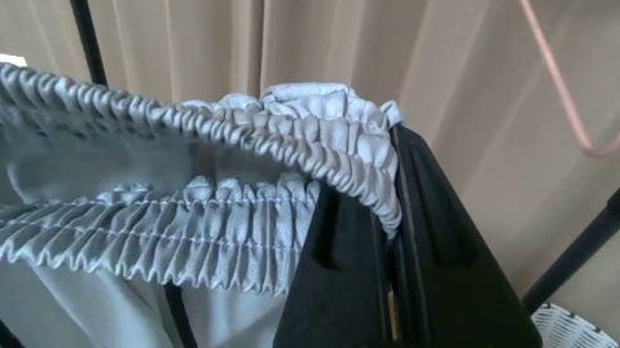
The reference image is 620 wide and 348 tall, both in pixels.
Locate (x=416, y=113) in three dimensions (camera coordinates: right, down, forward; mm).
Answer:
(185, -106, 720)

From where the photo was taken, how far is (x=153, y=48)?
0.936 meters

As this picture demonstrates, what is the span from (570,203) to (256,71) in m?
0.617

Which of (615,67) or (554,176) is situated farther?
(554,176)

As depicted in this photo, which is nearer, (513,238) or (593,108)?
(593,108)

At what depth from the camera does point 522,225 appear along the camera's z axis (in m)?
0.767

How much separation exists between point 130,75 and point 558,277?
0.944 m

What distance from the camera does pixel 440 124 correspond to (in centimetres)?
71.3

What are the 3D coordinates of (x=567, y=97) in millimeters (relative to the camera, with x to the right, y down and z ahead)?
(369, -109, 567)

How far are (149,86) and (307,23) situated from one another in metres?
0.483

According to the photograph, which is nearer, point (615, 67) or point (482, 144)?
point (615, 67)

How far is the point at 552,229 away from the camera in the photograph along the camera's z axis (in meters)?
0.739

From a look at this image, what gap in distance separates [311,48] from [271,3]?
0.340 feet

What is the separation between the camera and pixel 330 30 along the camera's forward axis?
0.705m

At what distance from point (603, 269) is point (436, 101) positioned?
459 millimetres

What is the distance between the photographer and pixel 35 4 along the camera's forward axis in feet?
3.131

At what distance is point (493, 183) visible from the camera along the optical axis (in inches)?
28.87

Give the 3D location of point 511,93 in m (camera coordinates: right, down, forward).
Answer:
(0.306, -0.121, 0.609)

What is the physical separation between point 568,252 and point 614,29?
0.999 ft

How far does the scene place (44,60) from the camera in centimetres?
109.2

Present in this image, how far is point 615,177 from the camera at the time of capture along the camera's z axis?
62.1 cm
